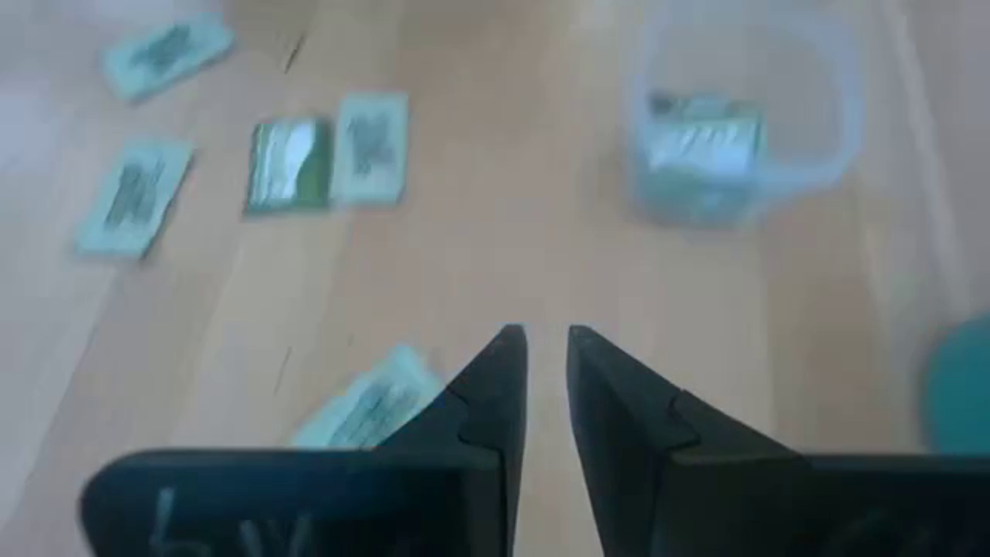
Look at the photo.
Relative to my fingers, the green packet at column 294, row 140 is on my left.
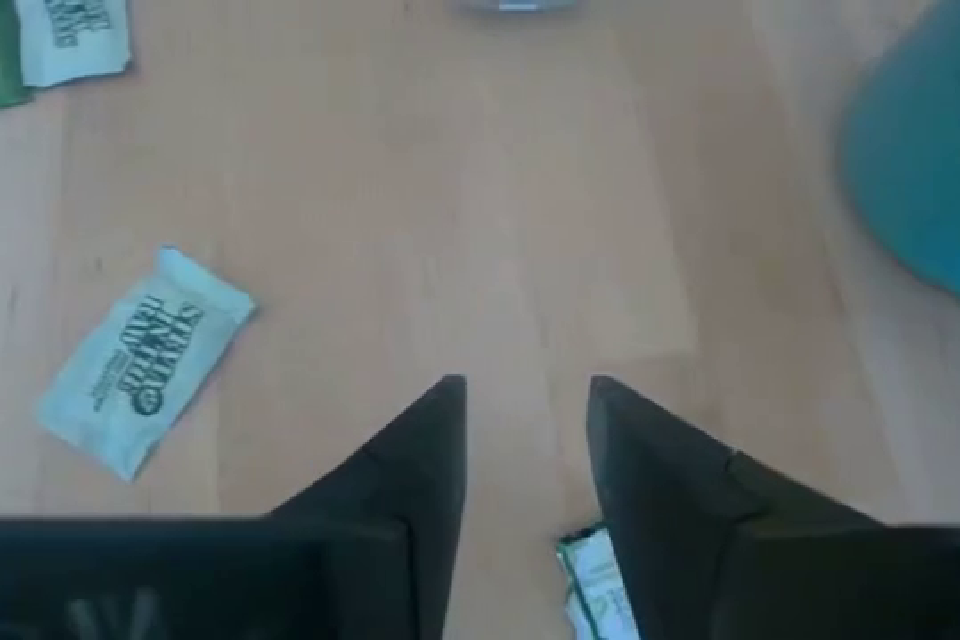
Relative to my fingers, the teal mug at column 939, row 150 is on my right.
